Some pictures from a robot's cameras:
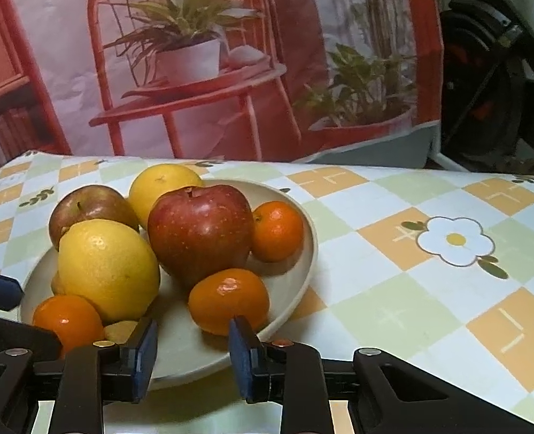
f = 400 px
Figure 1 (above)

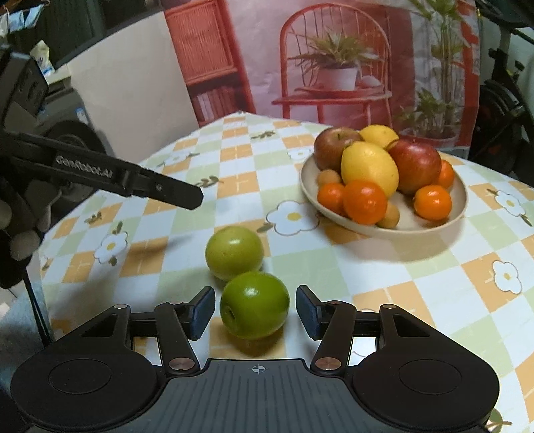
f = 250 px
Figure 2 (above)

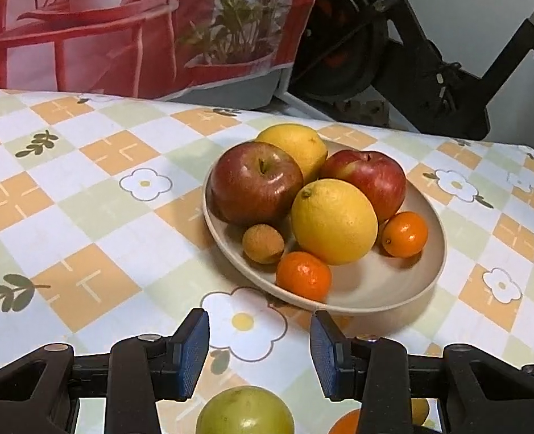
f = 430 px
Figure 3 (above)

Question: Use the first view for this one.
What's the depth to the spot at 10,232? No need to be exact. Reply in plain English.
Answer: It's 0.36 m away.

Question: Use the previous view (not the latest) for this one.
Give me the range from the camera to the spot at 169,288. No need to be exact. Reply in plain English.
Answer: I'd estimate 0.22 m.

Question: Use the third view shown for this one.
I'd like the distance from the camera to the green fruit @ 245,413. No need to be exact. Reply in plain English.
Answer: I'd say 0.18 m.

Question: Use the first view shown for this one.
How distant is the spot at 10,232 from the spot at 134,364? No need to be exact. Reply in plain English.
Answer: About 0.35 m.

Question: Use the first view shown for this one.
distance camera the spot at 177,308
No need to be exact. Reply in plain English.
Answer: About 0.23 m.

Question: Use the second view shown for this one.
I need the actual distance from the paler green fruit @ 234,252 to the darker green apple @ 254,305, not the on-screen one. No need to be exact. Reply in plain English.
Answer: My estimate is 0.06 m.

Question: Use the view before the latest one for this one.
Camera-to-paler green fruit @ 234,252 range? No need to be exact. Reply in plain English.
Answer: The paler green fruit @ 234,252 sits about 0.19 m away.

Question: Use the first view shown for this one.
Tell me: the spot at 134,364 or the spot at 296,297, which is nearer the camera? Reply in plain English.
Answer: Should be the spot at 134,364.

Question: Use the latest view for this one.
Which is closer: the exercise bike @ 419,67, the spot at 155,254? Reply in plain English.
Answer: The spot at 155,254 is nearer.

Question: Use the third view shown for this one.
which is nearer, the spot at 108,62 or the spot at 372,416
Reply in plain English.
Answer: The spot at 372,416 is in front.

